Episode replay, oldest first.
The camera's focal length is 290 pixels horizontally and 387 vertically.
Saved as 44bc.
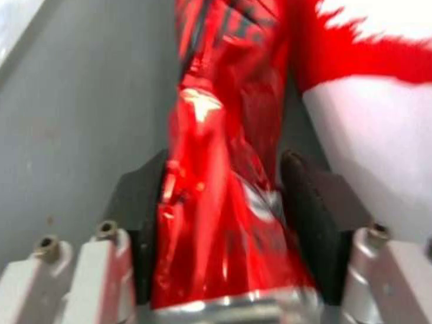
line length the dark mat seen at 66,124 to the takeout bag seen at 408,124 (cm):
14.6
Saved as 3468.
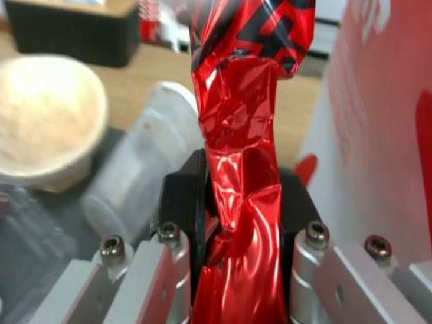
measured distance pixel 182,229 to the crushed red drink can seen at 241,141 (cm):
3.1
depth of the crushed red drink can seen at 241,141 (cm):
10.2
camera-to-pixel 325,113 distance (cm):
24.2
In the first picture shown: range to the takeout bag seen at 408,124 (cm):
9.3
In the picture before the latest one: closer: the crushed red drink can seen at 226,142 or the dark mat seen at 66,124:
crushed red drink can
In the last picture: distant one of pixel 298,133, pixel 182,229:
pixel 298,133
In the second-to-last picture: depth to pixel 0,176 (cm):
12.3
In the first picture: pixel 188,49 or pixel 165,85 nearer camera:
pixel 188,49
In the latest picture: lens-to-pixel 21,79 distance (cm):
37.4
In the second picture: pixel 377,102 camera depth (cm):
15.4
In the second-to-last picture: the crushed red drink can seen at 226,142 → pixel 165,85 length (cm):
8.2
